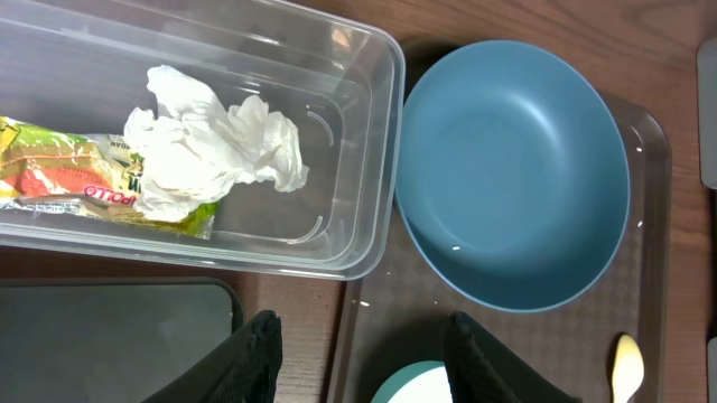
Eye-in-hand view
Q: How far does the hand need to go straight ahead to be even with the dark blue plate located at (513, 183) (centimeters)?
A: 22.2 centimeters
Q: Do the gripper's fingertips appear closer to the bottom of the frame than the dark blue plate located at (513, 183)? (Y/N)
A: Y
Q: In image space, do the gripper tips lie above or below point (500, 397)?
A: above
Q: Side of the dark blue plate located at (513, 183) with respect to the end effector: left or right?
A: right
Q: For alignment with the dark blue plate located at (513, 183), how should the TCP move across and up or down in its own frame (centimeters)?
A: 13.3 centimeters to the right, 5.2 centimeters down
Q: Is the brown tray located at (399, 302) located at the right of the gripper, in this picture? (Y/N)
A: Y
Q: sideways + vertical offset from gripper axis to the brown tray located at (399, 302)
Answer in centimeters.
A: 3.0 centimeters to the right, 12.2 centimeters down
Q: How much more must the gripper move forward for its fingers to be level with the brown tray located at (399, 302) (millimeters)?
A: 149 millimeters
